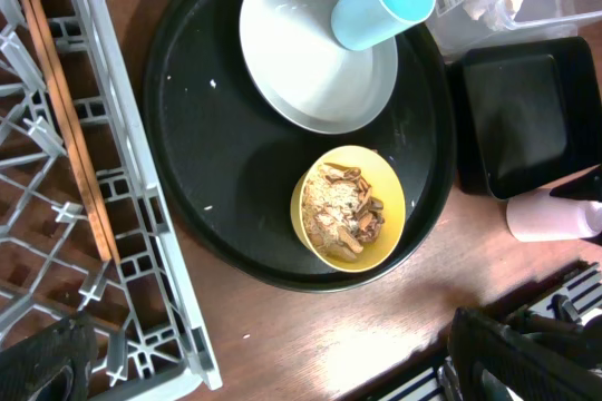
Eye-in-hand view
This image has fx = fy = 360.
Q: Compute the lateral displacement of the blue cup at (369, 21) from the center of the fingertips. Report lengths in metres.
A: That's 0.090 m to the right.
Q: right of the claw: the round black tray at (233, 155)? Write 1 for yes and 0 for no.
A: 0
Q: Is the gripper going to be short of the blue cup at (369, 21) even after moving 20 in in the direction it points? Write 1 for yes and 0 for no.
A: 0
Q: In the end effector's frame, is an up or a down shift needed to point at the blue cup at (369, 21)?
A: In the gripper frame, pointing straight at the blue cup at (369, 21) requires the gripper to move up.
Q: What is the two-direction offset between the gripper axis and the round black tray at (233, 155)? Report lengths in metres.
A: You'd move 0.040 m to the left and 0.043 m down.
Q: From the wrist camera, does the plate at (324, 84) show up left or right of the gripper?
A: Right, no doubt.
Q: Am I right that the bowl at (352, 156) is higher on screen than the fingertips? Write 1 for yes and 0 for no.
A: 1.
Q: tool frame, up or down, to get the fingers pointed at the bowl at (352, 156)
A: To aim directly at the bowl at (352, 156), the end effector must shift, in its own frame, down.
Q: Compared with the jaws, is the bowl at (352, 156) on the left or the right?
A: Right, I think.
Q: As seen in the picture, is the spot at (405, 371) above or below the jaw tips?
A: In the picture, the spot at (405, 371) is below the jaw tips.
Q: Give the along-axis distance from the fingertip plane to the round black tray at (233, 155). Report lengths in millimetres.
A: Approx. 265 mm.
